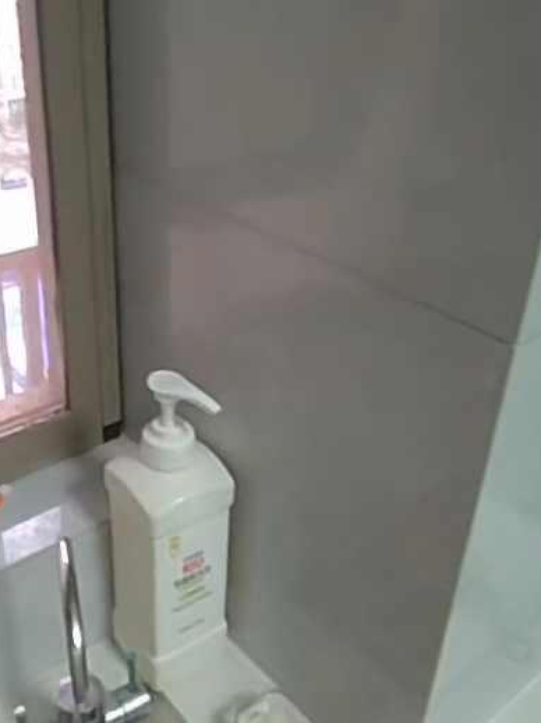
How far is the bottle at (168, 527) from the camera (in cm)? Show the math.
Edge pixels: (160, 370), (177, 659)
Physical size: about 23.5 cm
Size in pixels = sqrt((177 - 160)^2 + (659 - 370)^2) = 289 px
Focal length: about 800 px
Distance from the camera = focal length * physical size / size in pixels = 800 * 23.5 / 289 = 65.1 cm
